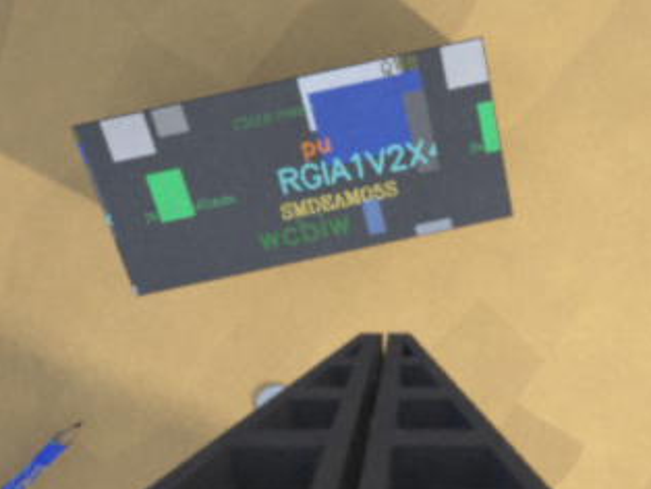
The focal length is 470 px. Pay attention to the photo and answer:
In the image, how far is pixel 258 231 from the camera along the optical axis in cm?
19.6

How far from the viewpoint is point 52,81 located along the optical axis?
253mm

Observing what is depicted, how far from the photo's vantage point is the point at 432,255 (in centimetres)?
24.2

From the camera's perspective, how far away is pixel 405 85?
0.169 meters

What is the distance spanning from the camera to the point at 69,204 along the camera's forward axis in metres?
0.270
